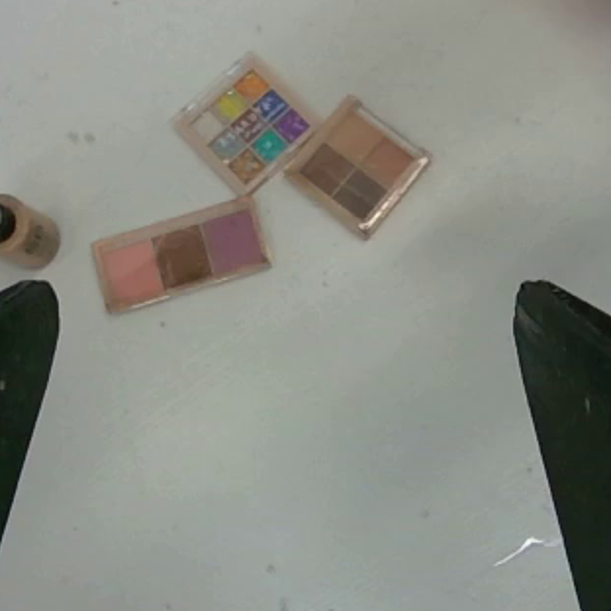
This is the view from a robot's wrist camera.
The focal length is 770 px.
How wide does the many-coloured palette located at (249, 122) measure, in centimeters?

7.1 cm

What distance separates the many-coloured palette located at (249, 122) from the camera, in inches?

19.3 in

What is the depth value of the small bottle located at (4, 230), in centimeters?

42.5 cm

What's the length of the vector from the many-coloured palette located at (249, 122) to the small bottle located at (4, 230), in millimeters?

161 mm

